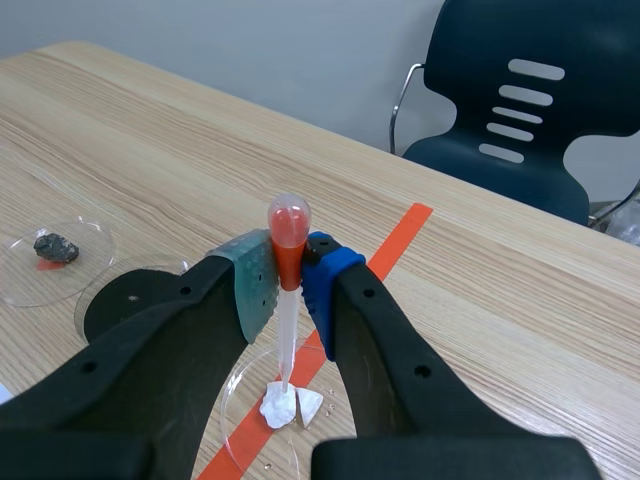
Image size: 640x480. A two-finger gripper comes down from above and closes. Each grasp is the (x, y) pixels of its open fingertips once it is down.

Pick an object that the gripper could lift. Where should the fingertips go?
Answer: [[50, 273], [71, 237]]

